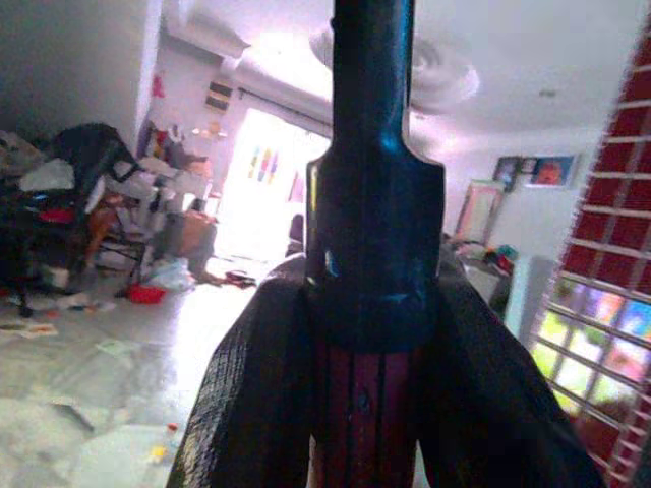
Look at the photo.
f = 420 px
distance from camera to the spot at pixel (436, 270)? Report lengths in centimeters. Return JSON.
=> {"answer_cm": 6.8}
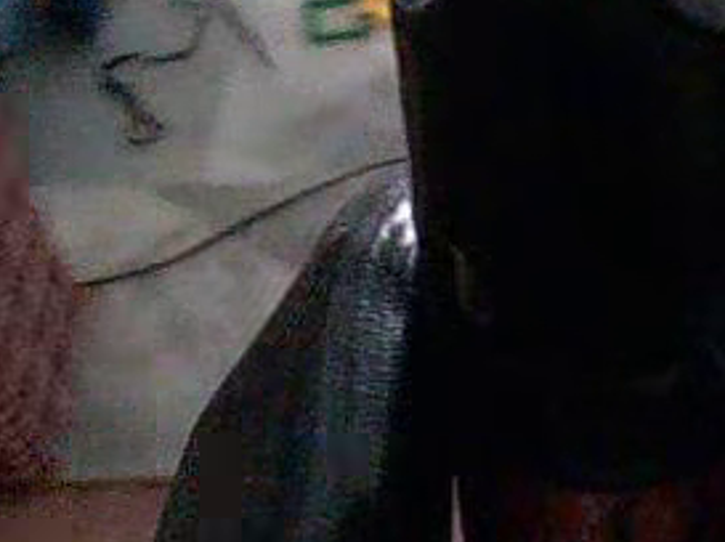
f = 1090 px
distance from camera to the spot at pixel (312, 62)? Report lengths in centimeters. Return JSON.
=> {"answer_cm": 115.5}
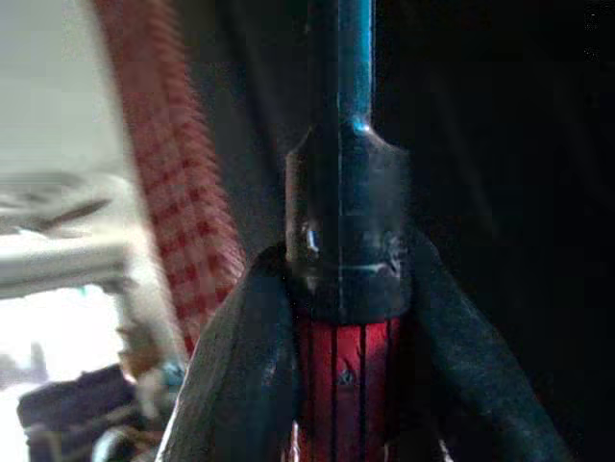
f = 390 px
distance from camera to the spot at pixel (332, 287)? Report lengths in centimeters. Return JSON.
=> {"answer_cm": 6.3}
